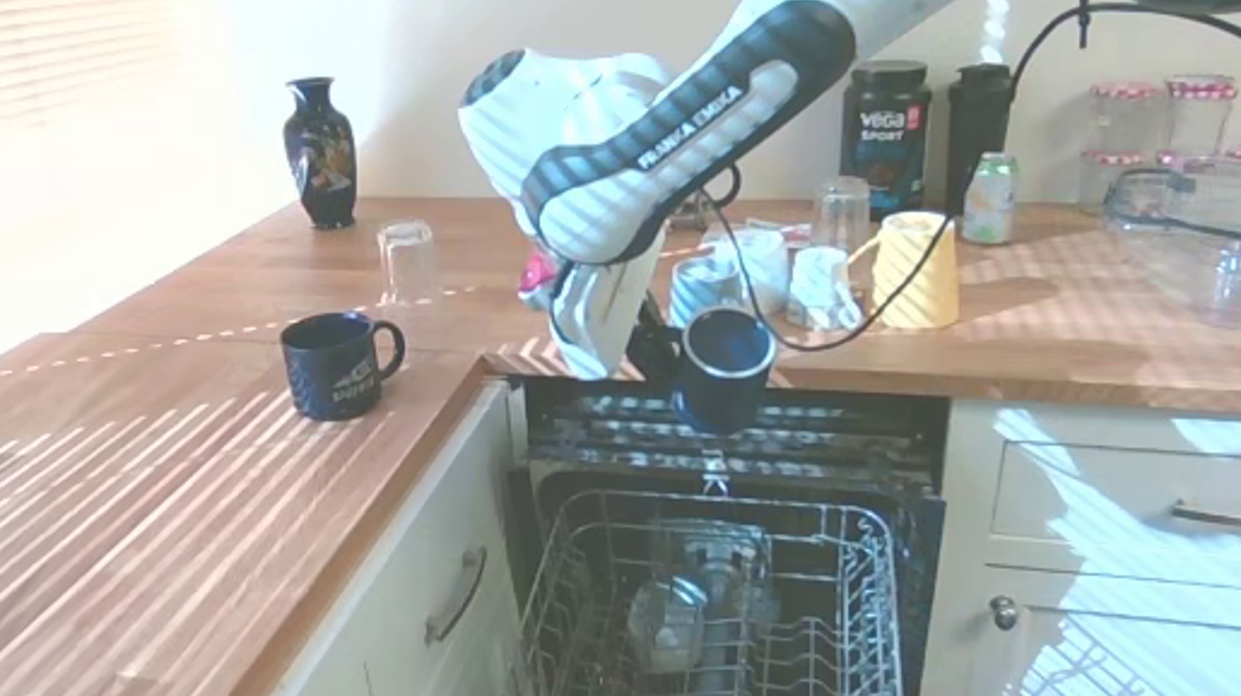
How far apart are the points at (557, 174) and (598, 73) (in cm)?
11.8
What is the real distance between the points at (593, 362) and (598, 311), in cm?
4.4
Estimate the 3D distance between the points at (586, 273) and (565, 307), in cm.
3.9
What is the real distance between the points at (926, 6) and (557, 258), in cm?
36.1
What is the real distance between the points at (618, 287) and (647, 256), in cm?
6.8
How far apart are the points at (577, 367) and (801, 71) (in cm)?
34.6
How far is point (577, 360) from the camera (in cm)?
82.7
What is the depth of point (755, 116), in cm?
59.6
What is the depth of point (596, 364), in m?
0.822
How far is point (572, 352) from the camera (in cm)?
82.3
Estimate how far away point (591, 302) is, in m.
0.815
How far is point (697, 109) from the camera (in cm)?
60.1
